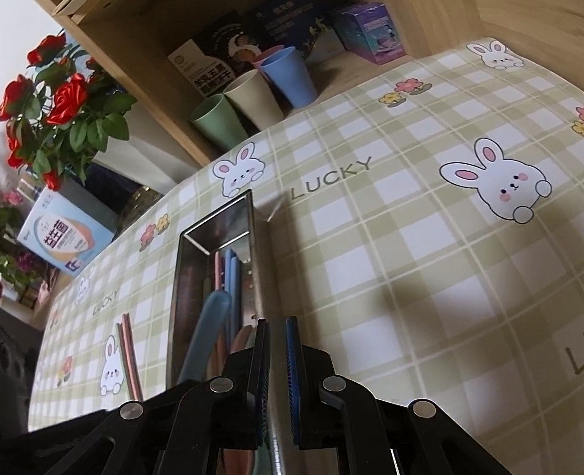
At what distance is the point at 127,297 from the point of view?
36.9 cm

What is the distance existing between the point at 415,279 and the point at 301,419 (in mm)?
145

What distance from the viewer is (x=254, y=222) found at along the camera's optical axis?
0.242 meters

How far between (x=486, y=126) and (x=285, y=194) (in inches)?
9.07

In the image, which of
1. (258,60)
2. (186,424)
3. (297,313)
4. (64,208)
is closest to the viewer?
(186,424)

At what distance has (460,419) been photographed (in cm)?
11.5

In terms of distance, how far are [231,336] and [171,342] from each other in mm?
51

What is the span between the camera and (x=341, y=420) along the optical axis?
65 mm

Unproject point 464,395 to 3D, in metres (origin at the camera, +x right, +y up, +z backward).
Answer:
(0.100, -0.086, -0.122)

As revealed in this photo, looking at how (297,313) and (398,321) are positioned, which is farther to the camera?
(297,313)

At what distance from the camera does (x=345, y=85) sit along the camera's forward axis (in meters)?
0.460

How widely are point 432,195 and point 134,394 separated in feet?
1.164

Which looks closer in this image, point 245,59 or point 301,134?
point 301,134

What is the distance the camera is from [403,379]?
0.483 ft

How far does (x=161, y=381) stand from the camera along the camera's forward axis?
0.788 feet

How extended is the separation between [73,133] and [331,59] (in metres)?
0.553

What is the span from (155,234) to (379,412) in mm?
445

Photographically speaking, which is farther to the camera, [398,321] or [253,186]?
[253,186]

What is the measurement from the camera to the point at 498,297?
0.473 ft

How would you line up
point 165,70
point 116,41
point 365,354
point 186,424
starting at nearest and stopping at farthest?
point 186,424 < point 365,354 < point 116,41 < point 165,70

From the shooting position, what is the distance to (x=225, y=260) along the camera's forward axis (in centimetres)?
29.3

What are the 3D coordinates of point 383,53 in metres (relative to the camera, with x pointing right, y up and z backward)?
(0.171, 0.341, -0.429)

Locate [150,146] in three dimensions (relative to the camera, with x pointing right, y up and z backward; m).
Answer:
(-0.231, 0.155, -0.417)
